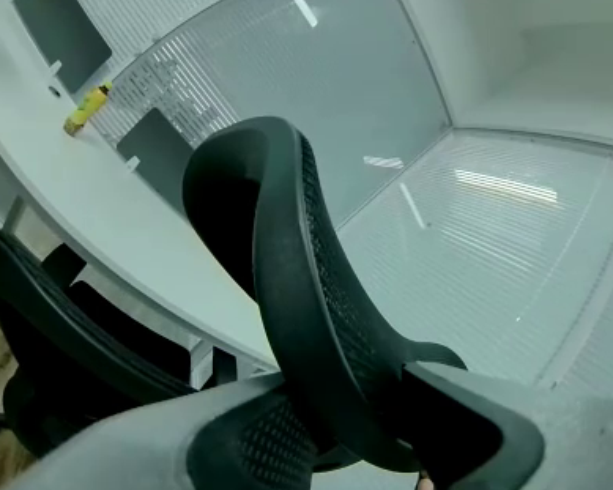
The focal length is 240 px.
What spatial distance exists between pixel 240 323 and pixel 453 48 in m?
2.08

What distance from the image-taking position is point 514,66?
4.367 feet

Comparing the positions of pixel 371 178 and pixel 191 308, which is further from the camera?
pixel 371 178

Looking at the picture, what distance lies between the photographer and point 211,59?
35.76 inches

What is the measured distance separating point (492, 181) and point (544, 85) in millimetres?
1342

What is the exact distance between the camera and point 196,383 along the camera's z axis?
128.7 centimetres

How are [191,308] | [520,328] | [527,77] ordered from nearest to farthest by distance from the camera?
[520,328]
[191,308]
[527,77]

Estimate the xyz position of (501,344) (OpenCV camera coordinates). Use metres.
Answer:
(0.528, 0.283, 0.484)

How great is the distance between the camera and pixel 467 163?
106.9cm

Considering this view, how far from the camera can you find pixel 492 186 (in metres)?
0.85

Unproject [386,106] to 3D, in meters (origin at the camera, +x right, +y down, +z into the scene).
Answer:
(0.437, -0.827, 1.230)

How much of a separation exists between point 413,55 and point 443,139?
592 millimetres

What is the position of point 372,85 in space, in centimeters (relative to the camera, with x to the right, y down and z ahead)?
(33.1, -90.4, 116.1)

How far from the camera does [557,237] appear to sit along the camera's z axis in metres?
0.53

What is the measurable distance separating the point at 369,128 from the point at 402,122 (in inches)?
9.88

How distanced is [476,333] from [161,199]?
134.2 cm

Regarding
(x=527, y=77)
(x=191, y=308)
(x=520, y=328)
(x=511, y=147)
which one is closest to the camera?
(x=520, y=328)

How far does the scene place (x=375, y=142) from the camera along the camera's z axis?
4.246 feet

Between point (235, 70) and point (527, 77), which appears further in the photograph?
point (527, 77)

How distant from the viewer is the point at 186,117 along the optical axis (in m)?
0.97

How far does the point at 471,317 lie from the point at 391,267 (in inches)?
15.87

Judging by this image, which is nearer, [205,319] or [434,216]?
[205,319]

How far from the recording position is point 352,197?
137.8 cm
